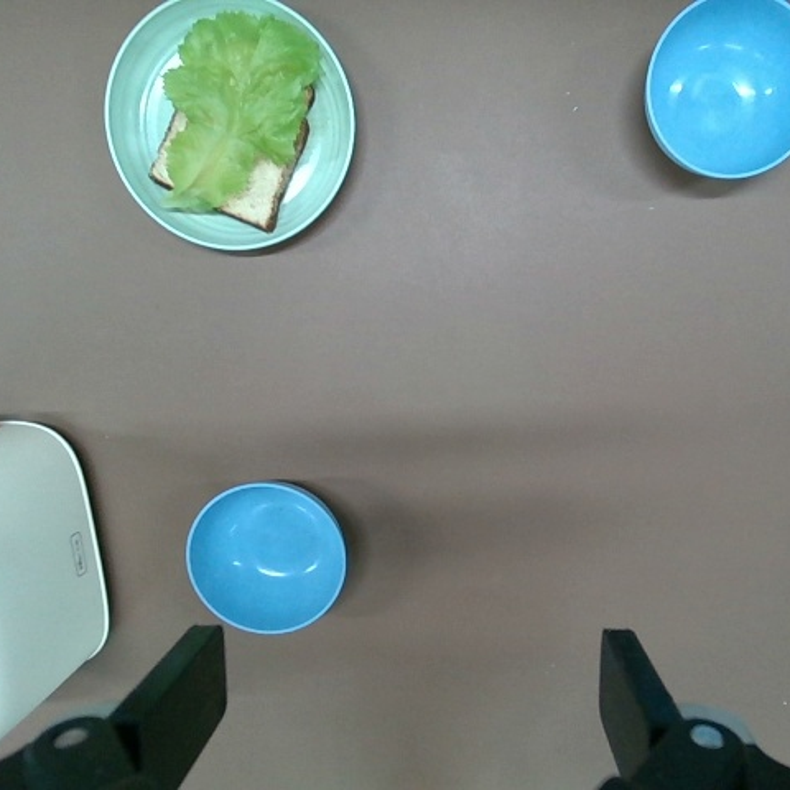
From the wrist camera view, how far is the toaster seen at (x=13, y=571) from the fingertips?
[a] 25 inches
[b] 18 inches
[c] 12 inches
[b] 18 inches
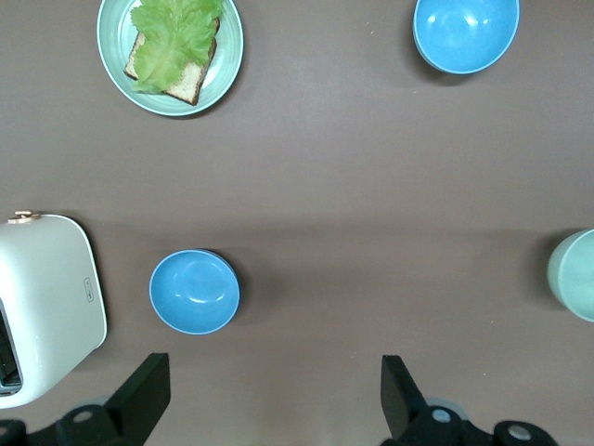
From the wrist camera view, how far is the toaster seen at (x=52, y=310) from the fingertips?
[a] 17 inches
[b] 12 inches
[a] 17 inches
